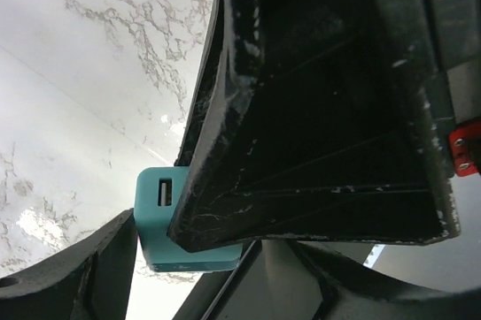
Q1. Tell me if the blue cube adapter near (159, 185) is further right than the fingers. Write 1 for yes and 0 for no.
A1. 0

